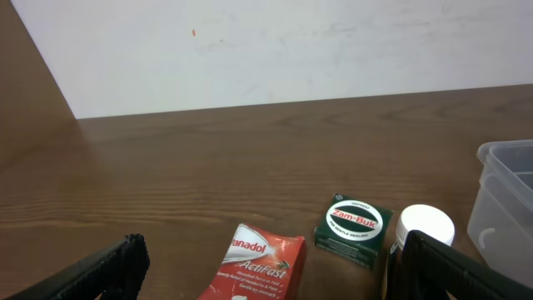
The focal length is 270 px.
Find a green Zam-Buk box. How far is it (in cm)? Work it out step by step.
Location: (351, 232)
Opposite edges: (322, 218), (382, 240)
Size in the image = √((382 - 322)² + (240 - 218)²) = 64 px
Actual size ≈ 6.1 cm
Depth = focal length × actual size / size in the image = 270 × 6.1 / 64 = 25.7 cm
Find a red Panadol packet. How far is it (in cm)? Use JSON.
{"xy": [260, 270], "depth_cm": 22.9}
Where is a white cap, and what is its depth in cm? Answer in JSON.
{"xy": [422, 217], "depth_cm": 16.7}
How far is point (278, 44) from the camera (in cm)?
55.8
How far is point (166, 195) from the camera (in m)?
0.385
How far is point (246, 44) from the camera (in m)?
0.564
